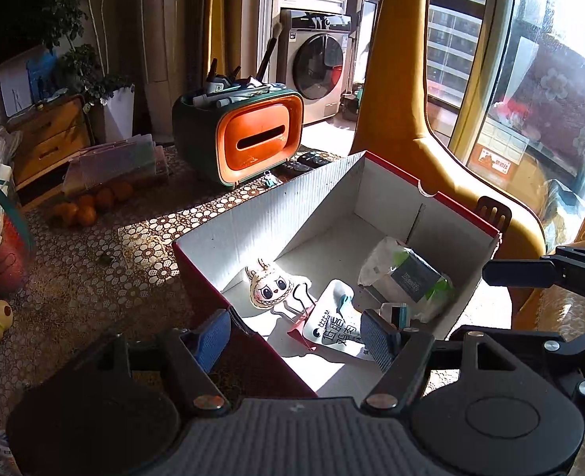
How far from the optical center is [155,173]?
0.473m

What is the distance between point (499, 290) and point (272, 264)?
0.337 metres

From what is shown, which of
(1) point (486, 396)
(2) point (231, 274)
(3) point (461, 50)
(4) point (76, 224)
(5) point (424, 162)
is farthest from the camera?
(3) point (461, 50)

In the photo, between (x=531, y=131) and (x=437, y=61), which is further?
(x=437, y=61)

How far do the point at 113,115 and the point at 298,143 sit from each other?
1.319 meters

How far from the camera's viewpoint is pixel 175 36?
3.942 feet

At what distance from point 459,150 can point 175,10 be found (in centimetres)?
149.4

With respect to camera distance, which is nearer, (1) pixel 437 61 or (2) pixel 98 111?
(2) pixel 98 111

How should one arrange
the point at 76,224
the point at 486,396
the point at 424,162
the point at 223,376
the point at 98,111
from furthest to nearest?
the point at 98,111 → the point at 424,162 → the point at 76,224 → the point at 223,376 → the point at 486,396

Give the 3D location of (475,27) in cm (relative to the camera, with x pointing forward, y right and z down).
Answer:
(157.9, 147.1, -171.6)

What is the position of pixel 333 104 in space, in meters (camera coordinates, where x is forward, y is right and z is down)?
(2.081, 0.313, -1.015)

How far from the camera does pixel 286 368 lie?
0.540ft

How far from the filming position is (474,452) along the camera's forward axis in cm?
3.5

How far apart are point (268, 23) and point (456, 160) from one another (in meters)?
1.262

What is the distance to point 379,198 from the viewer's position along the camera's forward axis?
15.57 inches

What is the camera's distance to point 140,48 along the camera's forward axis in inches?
48.85

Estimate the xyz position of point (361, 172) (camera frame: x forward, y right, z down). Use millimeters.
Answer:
(395, 95, -90)

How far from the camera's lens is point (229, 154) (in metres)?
0.417

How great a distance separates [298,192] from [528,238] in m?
0.634

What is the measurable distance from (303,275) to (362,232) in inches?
4.68

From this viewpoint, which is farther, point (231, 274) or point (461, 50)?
point (461, 50)

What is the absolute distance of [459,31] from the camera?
172.5cm

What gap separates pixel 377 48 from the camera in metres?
0.558
